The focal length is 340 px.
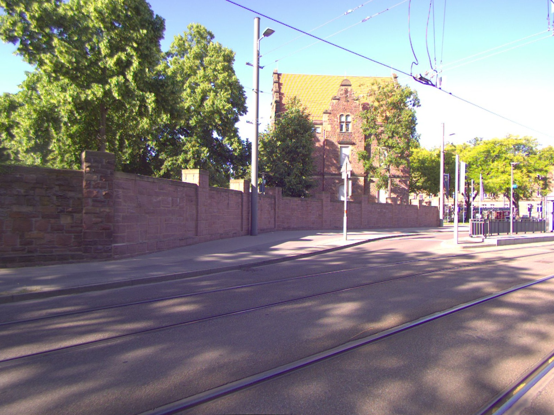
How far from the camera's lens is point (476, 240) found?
1697cm

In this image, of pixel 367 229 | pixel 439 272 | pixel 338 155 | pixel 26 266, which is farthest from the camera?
pixel 338 155

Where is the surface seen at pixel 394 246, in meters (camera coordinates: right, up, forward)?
(4.78, -1.55, 14.27)

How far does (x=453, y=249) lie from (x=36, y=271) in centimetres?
1424

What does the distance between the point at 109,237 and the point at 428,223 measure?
34.3 meters

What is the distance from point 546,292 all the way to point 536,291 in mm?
206

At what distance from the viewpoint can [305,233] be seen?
18758mm

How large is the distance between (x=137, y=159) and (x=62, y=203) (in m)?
29.0

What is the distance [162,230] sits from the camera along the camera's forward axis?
35.8 ft

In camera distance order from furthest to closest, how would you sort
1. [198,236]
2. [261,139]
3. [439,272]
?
[261,139] > [198,236] > [439,272]

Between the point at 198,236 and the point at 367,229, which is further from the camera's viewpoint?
the point at 367,229

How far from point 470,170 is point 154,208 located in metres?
55.2

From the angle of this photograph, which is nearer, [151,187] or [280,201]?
[151,187]

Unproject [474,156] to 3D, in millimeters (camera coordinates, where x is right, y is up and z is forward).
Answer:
(30742, 7640, 55321)

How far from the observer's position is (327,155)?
4389 cm

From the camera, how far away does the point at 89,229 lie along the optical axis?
8.53 m

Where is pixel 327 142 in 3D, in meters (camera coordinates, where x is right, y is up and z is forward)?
(6.41, 7.93, 43.93)

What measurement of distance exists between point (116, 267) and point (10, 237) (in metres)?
2.63

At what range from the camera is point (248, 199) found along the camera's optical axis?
1753 cm

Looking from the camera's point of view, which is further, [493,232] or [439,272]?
[493,232]

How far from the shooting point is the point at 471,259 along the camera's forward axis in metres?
11.5

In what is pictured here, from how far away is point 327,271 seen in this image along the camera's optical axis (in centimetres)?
878

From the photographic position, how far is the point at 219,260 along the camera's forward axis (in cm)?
921
